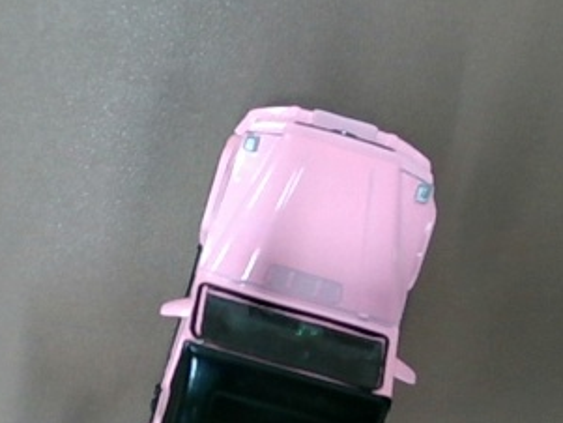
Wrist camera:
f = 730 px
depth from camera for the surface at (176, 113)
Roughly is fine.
Roughly 18 cm
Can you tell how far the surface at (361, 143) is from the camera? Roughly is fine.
Roughly 16 cm
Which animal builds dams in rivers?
The beaver
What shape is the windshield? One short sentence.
The windshield is roughly rectangular.
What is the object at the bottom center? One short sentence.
It is a pink toy car.
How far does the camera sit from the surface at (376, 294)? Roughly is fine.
Roughly 16 cm
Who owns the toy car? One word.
Unknown
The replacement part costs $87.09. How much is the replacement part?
It costs $87.09
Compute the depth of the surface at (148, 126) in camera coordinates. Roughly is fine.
Roughly 18 cm
